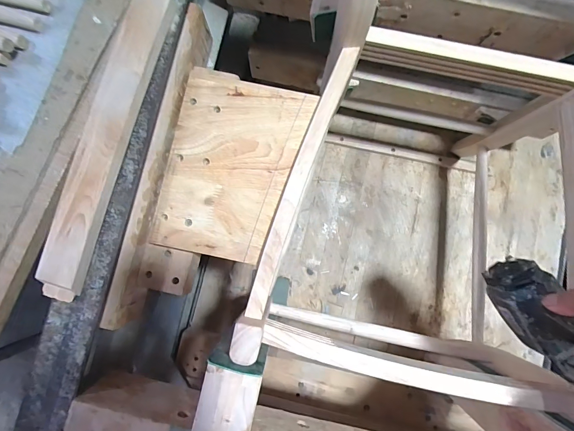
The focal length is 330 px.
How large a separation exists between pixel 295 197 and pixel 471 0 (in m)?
0.335

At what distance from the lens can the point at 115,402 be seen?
1.243 ft

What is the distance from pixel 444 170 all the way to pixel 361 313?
41.3cm

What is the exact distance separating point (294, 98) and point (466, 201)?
0.594m

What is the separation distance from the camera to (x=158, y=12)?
15.85 inches

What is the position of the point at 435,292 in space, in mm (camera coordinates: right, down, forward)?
(366, 189, 812)

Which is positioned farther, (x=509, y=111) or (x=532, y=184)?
(x=532, y=184)

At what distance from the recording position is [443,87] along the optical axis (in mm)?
649

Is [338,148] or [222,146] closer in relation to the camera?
[222,146]

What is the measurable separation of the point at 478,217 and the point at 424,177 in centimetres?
19.8

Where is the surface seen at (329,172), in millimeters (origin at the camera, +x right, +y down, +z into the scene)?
(108, -109, 837)

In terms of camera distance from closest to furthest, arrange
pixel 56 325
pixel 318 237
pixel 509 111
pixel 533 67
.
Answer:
pixel 56 325 < pixel 533 67 < pixel 509 111 < pixel 318 237

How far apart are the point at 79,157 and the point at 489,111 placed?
715mm

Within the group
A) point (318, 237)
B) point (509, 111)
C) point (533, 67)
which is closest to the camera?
point (533, 67)

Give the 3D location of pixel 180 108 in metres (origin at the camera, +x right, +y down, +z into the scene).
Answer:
(-0.144, -0.144, 0.447)

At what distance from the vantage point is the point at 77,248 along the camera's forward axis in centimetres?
37.1

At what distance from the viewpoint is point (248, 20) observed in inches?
32.00

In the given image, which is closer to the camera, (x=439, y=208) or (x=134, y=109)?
(x=134, y=109)

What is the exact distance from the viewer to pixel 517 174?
0.832m

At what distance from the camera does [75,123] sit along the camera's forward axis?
0.469 meters

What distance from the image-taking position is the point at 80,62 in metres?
0.474

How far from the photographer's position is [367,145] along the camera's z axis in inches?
32.66

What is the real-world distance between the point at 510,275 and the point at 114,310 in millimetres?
482
